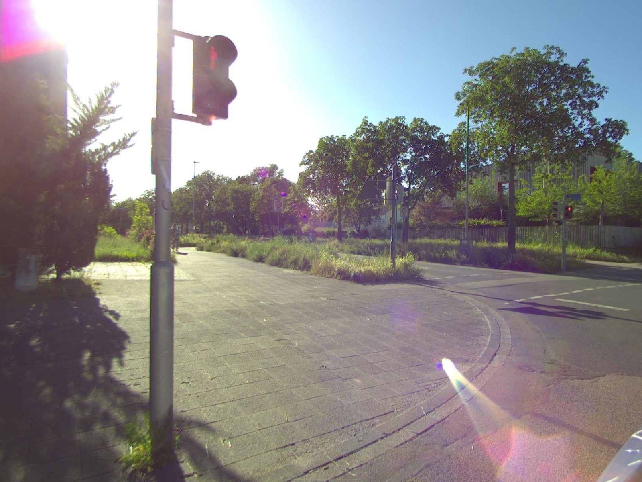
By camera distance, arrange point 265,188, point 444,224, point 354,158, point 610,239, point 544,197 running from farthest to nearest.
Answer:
point 265,188 → point 444,224 → point 354,158 → point 544,197 → point 610,239

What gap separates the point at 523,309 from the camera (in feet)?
26.1

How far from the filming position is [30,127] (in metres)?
8.44

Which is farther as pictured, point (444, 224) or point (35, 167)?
point (444, 224)

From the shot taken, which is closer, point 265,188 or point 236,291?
point 236,291

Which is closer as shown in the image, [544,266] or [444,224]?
[544,266]

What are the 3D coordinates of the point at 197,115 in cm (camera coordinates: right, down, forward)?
(-92, -90, 297)

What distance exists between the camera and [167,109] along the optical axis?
110 inches

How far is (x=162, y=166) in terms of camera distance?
9.20ft

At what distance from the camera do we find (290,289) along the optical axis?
9.56 metres

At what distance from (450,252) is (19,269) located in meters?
18.8

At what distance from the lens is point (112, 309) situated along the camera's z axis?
6734mm

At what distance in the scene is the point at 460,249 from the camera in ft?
69.1

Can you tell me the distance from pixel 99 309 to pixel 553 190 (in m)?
31.6

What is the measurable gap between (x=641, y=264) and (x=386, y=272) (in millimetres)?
16423

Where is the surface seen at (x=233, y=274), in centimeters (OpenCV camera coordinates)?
(-260, 97, 1191)

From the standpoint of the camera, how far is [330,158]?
35.1m

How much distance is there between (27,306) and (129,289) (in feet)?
6.31

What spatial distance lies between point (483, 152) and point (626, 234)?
42.2 feet

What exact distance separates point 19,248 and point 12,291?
77cm

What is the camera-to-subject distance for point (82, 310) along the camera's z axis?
21.4 feet

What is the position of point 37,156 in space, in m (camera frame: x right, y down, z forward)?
(-5.40, -1.55, 7.61)

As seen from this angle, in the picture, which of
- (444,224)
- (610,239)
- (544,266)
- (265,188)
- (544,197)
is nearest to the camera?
(544,266)
